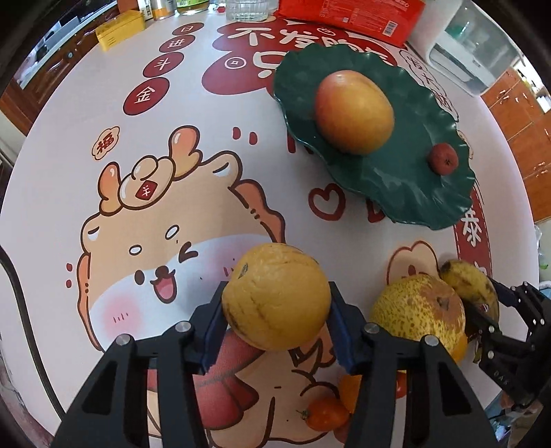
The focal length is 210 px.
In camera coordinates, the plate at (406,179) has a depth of 16 centimeters.
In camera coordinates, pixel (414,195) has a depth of 15 centimeters.
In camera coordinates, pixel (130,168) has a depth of 14 centimeters.
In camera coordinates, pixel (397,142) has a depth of 17 centimeters.
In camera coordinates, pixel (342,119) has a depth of 12 centimeters.
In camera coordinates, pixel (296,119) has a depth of 13 centimeters.
